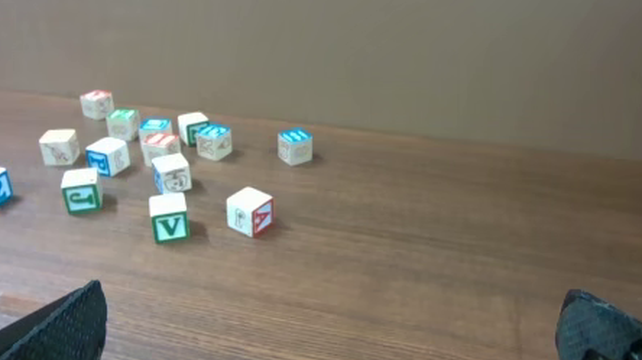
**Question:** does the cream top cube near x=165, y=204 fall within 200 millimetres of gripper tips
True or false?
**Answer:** false

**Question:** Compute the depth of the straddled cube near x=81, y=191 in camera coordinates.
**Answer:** The photo places the straddled cube near x=81, y=191 at a depth of 428 millimetres.

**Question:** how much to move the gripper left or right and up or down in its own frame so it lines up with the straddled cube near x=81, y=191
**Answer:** In gripper coordinates, pointing the fingers straight at the straddled cube near x=81, y=191 calls for a shift of 232 millimetres to the left and 149 millimetres down.

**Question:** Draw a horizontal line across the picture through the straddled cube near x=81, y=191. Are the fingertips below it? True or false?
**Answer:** True.

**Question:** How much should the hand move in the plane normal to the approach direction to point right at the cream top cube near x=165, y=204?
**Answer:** The in-plane displacement from the gripper axis to the cream top cube near x=165, y=204 amounts to 144 millimetres to the left and 144 millimetres down.

